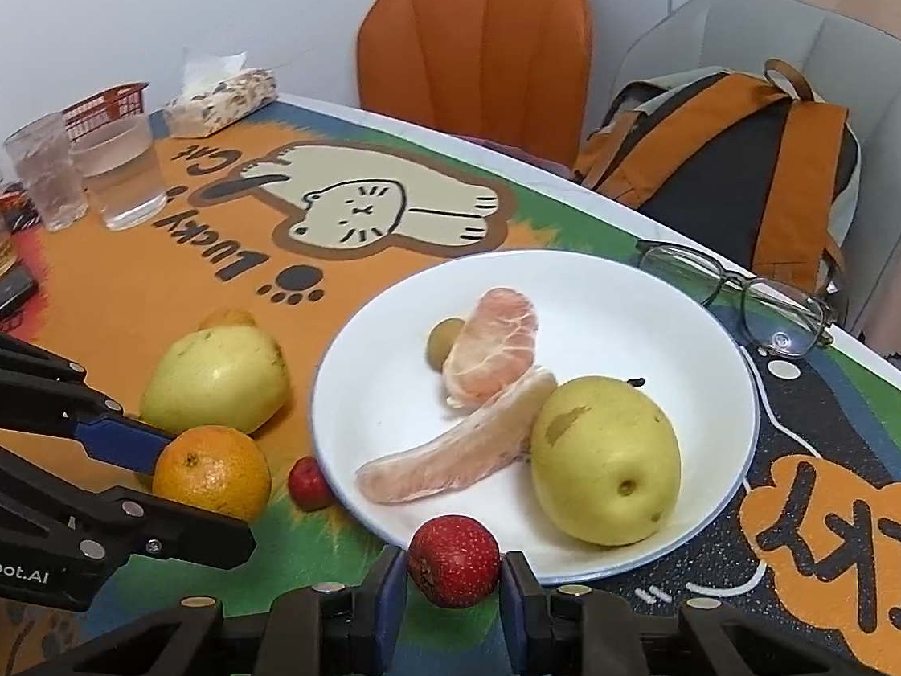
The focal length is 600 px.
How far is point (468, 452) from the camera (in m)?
0.246
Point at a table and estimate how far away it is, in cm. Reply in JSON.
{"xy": [877, 467], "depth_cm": 25.9}
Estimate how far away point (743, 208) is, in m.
0.541
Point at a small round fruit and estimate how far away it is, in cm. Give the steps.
Location: (444, 338)
Endpoints: (429, 365), (452, 318)
Apparent span = √((452 - 429)² + (365 - 318)²) = 52 px
Actual span ≈ 2.7 cm
Distance from the camera = focal length × actual span / apparent span = 600 × 2.7 / 52 = 31.2 cm
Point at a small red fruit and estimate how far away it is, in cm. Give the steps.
Location: (455, 559)
Endpoints: (454, 515), (454, 608)
Apparent span = 608 - 515 = 93 px
Actual span ≈ 2.3 cm
Distance from the camera = focal length × actual span / apparent span = 600 × 2.3 / 93 = 14.8 cm
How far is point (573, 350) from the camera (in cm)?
31.9
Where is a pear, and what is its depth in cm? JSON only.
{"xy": [605, 459], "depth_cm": 20.3}
